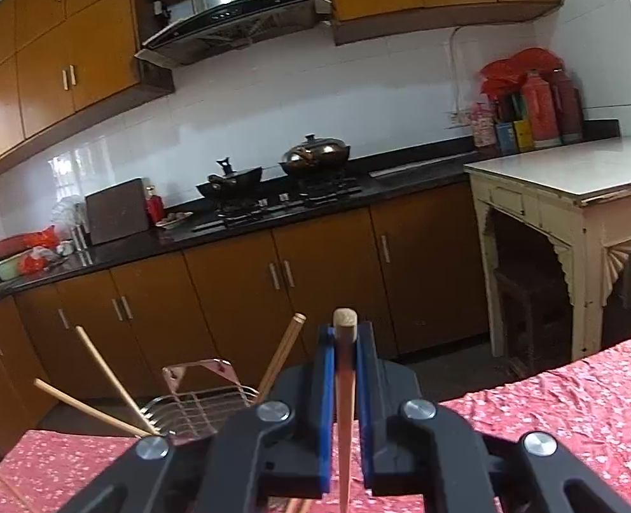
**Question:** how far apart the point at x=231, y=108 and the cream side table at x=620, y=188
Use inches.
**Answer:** about 67.8 inches

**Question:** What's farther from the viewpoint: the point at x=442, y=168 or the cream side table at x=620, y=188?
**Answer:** the point at x=442, y=168

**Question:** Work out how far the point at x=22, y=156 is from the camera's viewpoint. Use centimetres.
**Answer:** about 180.0 centimetres

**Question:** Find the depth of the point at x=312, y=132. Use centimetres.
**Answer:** about 183.7 centimetres

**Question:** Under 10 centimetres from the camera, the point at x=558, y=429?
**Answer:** no

